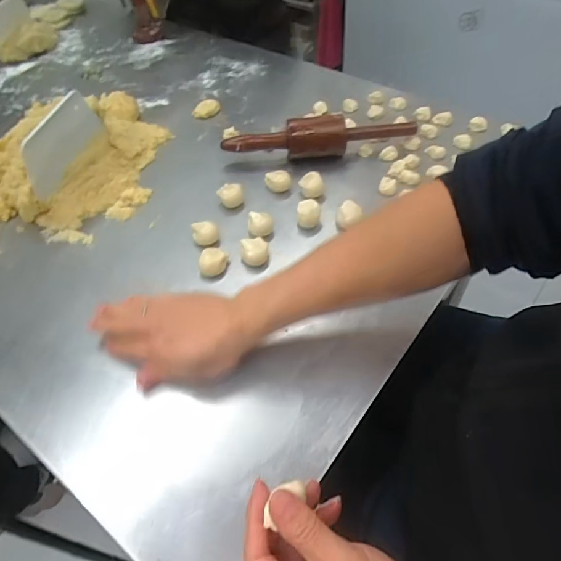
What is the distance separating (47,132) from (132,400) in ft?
1.246

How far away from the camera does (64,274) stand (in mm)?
583

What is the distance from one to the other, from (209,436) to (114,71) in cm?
86.3

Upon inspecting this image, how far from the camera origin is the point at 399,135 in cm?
71.1

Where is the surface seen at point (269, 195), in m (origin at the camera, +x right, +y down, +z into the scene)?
(-0.016, -0.127, 0.659)

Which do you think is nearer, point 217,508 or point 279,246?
point 217,508

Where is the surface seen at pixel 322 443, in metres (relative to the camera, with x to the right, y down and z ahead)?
(0.040, 0.156, 0.422)

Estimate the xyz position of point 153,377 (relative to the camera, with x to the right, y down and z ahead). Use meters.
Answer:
(-0.130, 0.099, 0.450)

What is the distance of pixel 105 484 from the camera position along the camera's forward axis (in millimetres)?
410

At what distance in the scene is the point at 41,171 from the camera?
0.609 metres

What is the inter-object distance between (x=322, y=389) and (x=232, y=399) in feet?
0.308

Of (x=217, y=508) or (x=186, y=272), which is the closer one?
(x=217, y=508)

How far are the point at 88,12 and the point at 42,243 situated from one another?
0.962 m

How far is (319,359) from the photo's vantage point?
1.614 feet

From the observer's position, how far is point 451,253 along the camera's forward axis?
15.24 inches

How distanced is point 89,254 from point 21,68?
692 millimetres

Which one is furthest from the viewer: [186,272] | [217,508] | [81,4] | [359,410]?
[81,4]

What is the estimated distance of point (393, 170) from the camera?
66.9 cm

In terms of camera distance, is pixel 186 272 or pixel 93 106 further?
pixel 93 106

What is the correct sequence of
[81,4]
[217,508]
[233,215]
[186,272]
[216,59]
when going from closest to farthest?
[217,508] < [186,272] < [233,215] < [216,59] < [81,4]

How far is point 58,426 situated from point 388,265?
1.187 feet

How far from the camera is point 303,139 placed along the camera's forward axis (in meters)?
0.679

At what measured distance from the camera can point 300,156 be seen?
27.59 inches
